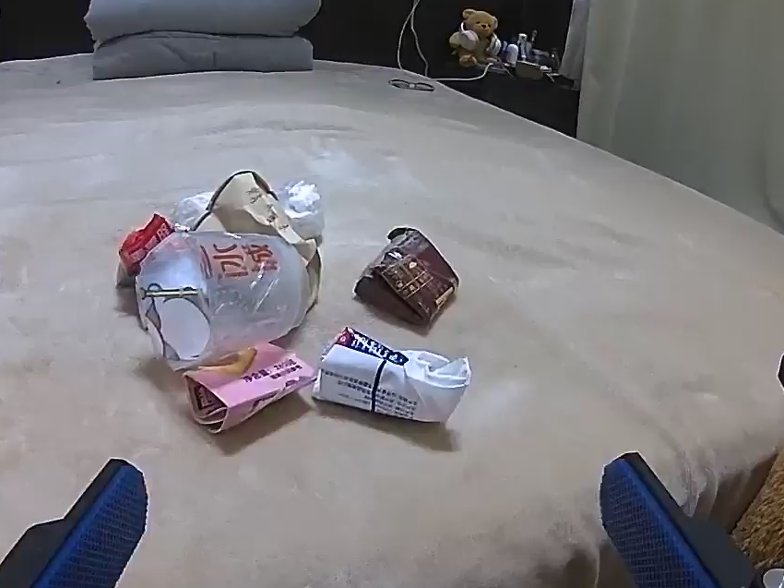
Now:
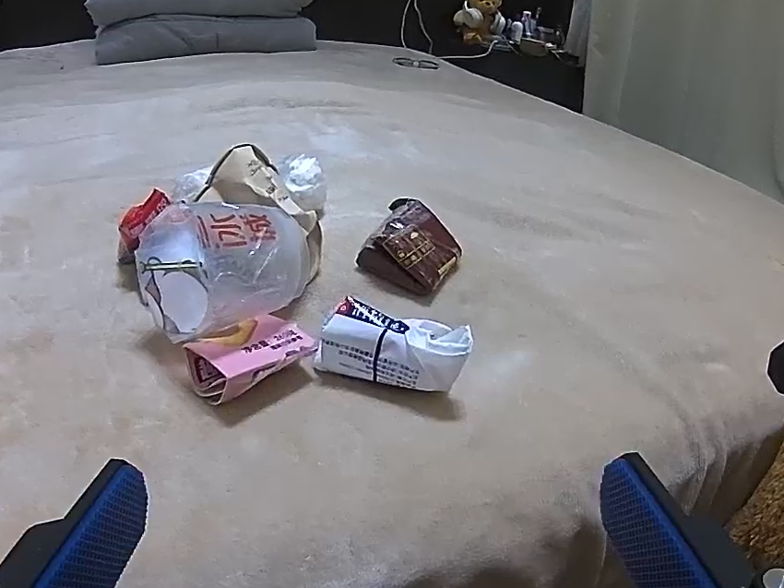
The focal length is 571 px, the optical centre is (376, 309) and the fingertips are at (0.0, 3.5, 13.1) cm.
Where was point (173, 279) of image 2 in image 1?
[174, 306]
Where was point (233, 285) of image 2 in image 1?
[235, 316]
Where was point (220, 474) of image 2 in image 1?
[219, 504]
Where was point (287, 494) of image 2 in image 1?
[285, 524]
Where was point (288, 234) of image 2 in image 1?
[289, 263]
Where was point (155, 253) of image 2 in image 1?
[156, 279]
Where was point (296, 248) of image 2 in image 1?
[297, 278]
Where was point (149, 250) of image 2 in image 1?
[150, 277]
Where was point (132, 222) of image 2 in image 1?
[132, 246]
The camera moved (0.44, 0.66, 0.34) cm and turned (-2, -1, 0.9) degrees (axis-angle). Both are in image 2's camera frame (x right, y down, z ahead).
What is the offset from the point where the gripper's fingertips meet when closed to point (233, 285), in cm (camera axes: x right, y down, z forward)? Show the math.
Match in image 1: (235, 316)
Lens distortion: too large to triangulate
Depth ≈ 27.0 cm
Right of the camera = (x - centre x) · depth / focal length = (233 - 376) · 27.0 / 571 = -6.8 cm
Down from the camera = (y - centre y) · depth / focal length = (285 - 309) · 27.0 / 571 = -1.1 cm
Offset = (right, down, depth) - fingertips = (-6.8, -1.1, 27.0) - (0.0, 3.5, 13.1) = (-6.8, -4.6, 13.9) cm
Is that point where the fingertips would close? no
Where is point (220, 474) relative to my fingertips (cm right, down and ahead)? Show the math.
Match in image 1: (219, 504)
Lens distortion: too large to triangulate
Depth ≈ 24.1 cm
Right of the camera ≈ -6.9 cm
Down from the camera ≈ 7.4 cm
Offset = (right, down, depth) - fingertips = (-6.9, 7.4, 24.1) - (0.0, 3.5, 13.1) = (-6.9, 3.9, 11.0) cm
Is that point where the fingertips would close? no
